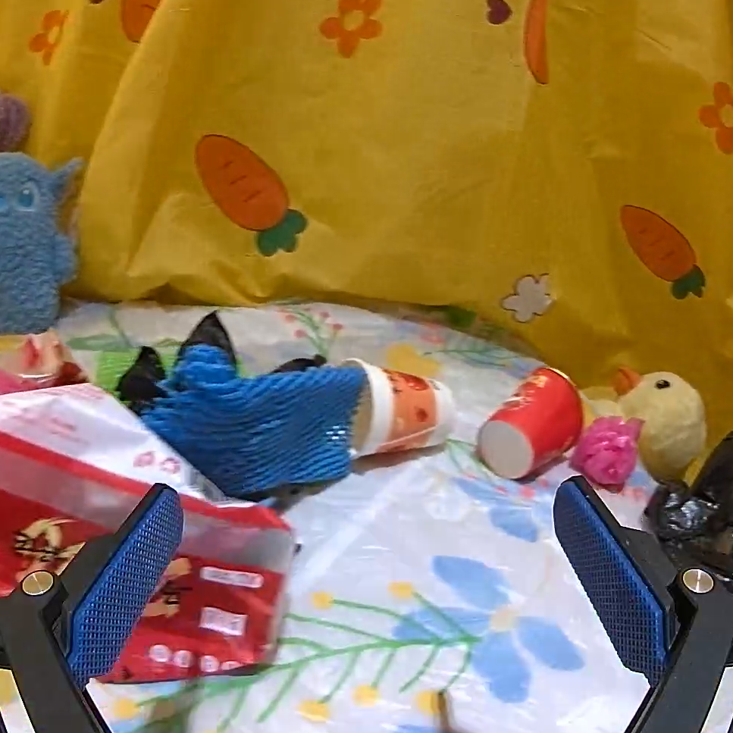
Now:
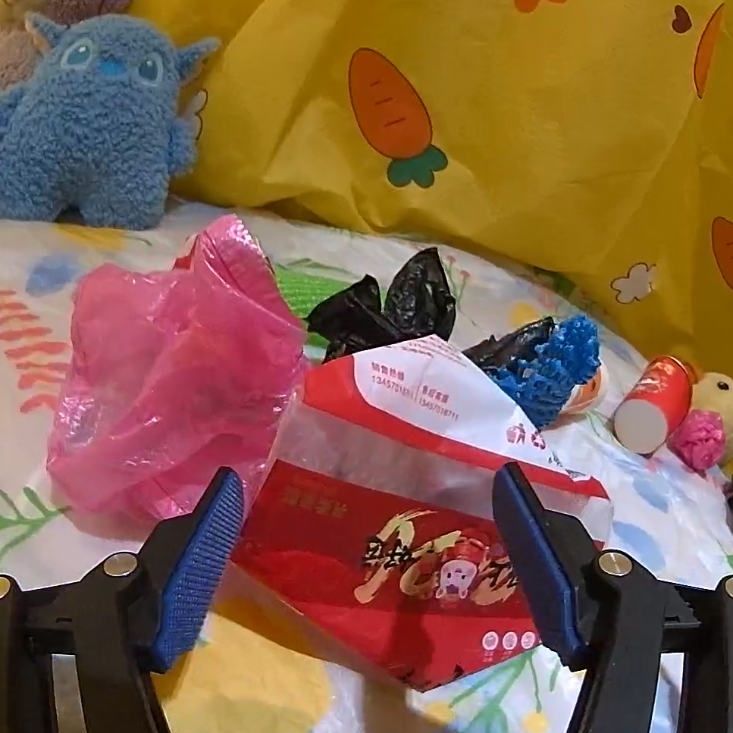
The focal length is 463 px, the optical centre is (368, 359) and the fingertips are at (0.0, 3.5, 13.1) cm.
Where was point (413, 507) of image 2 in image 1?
[56, 515]
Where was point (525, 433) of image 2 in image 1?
[155, 458]
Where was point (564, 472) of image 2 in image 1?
[201, 497]
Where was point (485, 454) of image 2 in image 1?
[114, 476]
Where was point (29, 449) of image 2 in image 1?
out of view
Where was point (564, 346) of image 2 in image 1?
[182, 378]
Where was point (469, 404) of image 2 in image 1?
[98, 433]
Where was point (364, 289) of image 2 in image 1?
[145, 358]
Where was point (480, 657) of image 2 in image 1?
[149, 667]
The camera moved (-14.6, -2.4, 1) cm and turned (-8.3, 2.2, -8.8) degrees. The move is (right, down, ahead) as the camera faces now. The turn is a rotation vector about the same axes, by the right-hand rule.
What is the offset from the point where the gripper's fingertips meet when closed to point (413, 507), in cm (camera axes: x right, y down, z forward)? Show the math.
Same point in image 1: (56, 515)
Lens distortion: too large to triangulate
Depth ≈ 12.6 cm
Right of the camera ≈ 1.3 cm
Down from the camera ≈ 4.2 cm
Offset = (right, down, depth) - fingertips = (1.3, 4.2, 12.6) - (0.0, 3.5, 13.1) = (1.3, 0.7, -0.5) cm
Is that point where the fingertips would close? yes
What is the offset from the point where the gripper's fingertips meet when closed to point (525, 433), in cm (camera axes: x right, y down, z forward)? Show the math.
Same point in image 1: (155, 458)
Lens distortion: too large to triangulate
Depth ≈ 15.1 cm
Right of the camera ≈ 5.4 cm
Down from the camera ≈ 2.5 cm
Offset = (right, down, depth) - fingertips = (5.4, 2.5, 15.1) - (0.0, 3.5, 13.1) = (5.4, -1.0, 2.0) cm
Is that point where the fingertips would close? no
